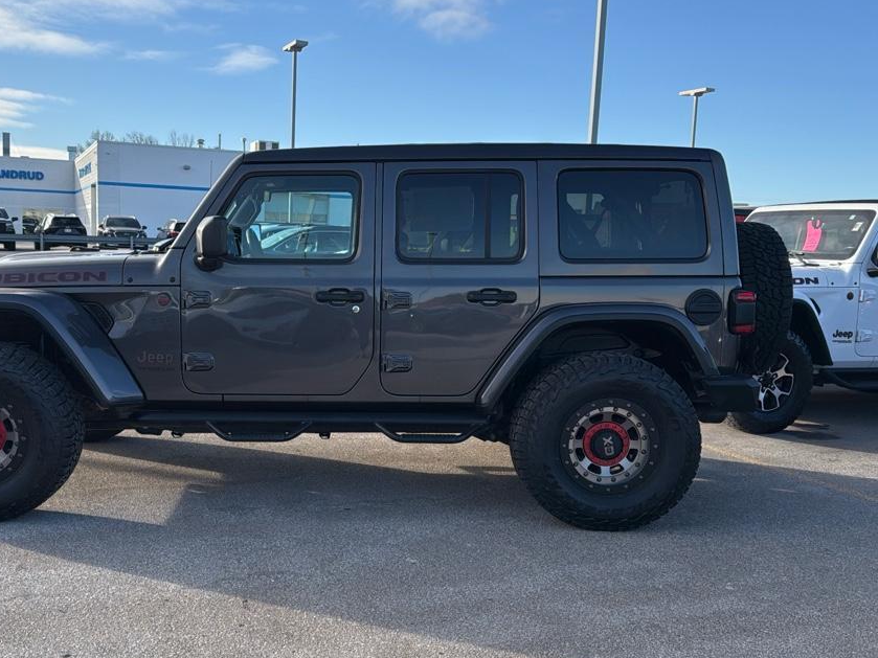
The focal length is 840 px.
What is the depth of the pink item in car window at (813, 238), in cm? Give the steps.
Edge pixels: (815, 219), (809, 253)
True size ≈ 32.5 cm
Size in pixels = √((815 - 809)² + (253 - 219)²) = 35 px
Distance = focal length × true size / size in pixels = 840 × 32.5 / 35 = 780.0 cm
